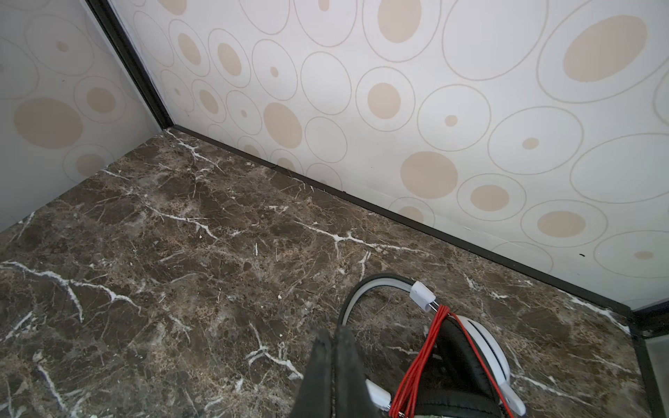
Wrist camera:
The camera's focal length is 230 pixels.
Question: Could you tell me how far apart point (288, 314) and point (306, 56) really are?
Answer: roughly 41.0 cm

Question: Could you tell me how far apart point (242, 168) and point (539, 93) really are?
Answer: roughly 57.4 cm

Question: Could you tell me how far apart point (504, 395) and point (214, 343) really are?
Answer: roughly 38.1 cm

